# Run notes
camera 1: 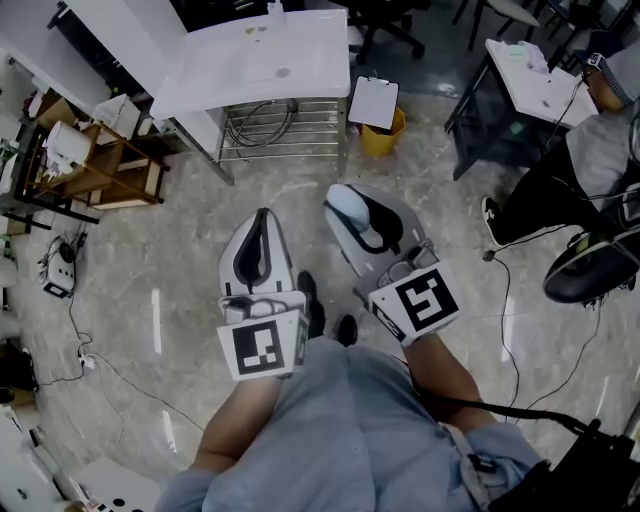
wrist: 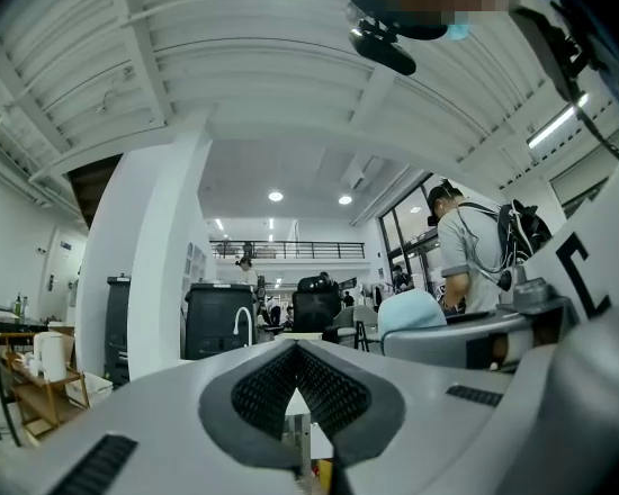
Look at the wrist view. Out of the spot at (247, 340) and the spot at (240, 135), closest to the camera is the spot at (247, 340).
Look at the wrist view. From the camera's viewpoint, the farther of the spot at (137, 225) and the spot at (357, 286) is the spot at (357, 286).
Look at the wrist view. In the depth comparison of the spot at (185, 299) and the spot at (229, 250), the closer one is the spot at (185, 299).
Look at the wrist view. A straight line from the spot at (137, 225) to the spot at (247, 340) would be 5.6 feet long.
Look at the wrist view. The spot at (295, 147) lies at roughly 14.8 feet from the camera.
